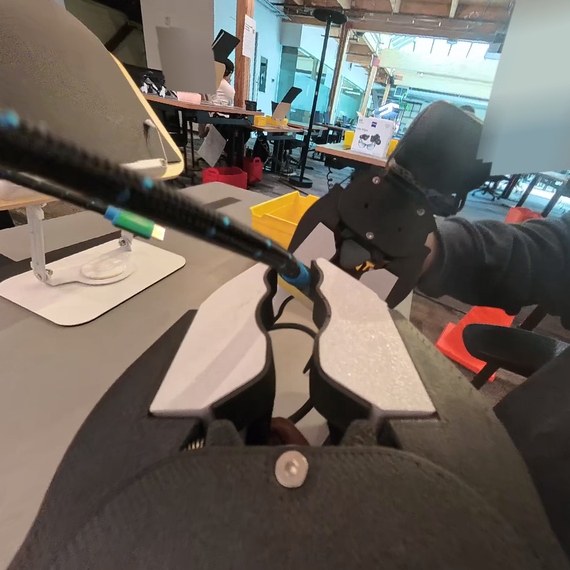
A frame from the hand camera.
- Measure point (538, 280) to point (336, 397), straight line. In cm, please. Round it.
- Straight line: 34 cm.
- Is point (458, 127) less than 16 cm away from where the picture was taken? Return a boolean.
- True
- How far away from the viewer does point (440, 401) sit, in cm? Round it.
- It's roughly 6 cm from the lens.
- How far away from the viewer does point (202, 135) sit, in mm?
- Around 4143 mm.
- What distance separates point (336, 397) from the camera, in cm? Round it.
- Approximately 7 cm.
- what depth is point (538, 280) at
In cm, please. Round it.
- It's roughly 28 cm from the lens.
